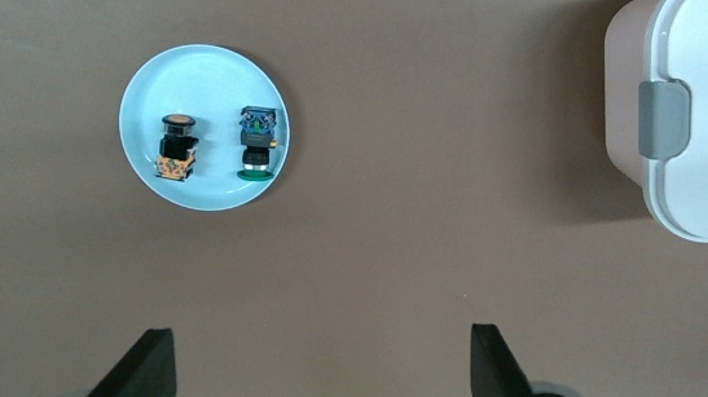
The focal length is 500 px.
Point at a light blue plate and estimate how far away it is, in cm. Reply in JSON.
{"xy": [205, 82], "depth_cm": 54.6}
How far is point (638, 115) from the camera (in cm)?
40.9
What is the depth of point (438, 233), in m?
0.59
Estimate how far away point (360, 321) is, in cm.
61.6
